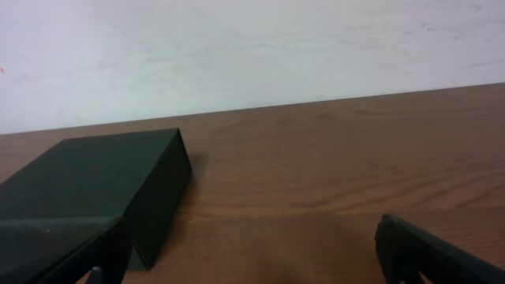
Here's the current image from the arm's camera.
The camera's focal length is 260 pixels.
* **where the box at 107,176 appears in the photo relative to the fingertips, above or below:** Above
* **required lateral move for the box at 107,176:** Left
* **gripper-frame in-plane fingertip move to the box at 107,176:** 17 cm left and 9 cm down
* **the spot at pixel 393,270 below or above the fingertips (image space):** Below
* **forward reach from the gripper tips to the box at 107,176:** 19 cm
